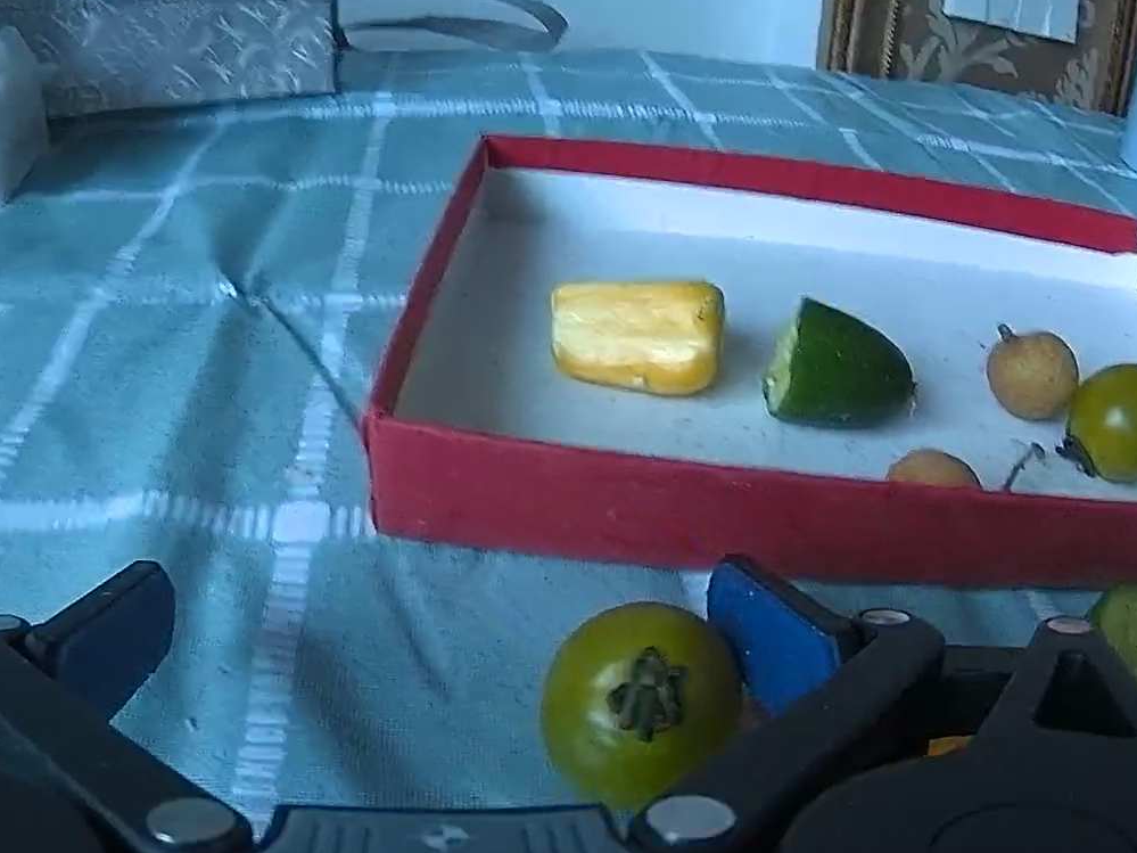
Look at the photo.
**If something moved straight from the lens to each object at the same pace, which trip, to the yellow block at (636, 336) or the loose green tomato at (640, 706), would be quicker? Answer in JSON.**
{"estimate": "the loose green tomato"}

**Viewed upside down, would the loose green tomato at (640, 706) look lower in the photo than the yellow block at (636, 336)? Answer in JSON.**
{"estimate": "no"}

